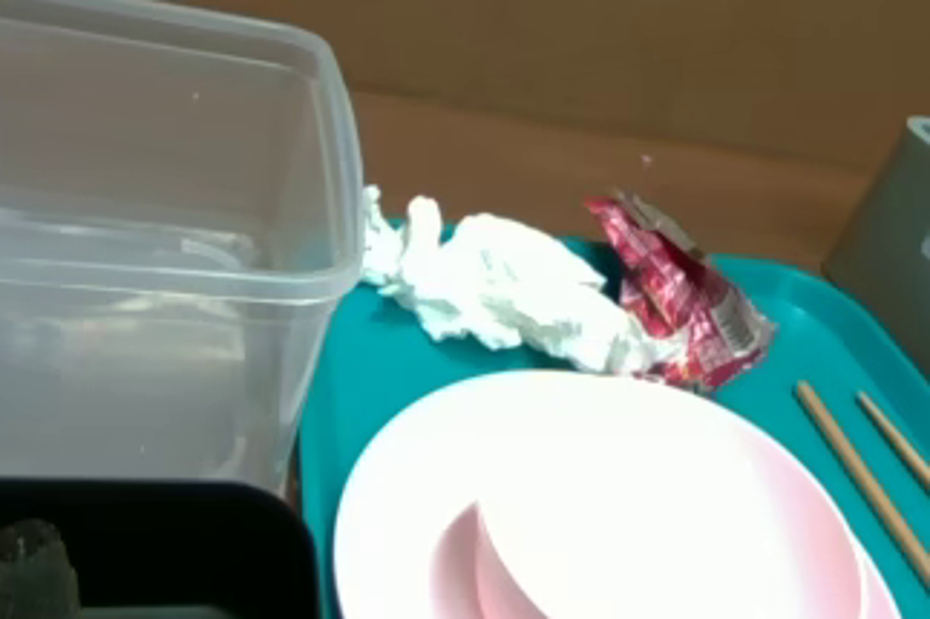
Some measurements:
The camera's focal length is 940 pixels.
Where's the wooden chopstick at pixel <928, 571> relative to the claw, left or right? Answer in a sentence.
That's right.
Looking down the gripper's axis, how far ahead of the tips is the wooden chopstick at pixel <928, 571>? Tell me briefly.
0.192 m forward.
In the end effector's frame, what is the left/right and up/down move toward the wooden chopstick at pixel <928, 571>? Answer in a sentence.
It's 0.154 m right and 0.195 m down in the gripper's frame.
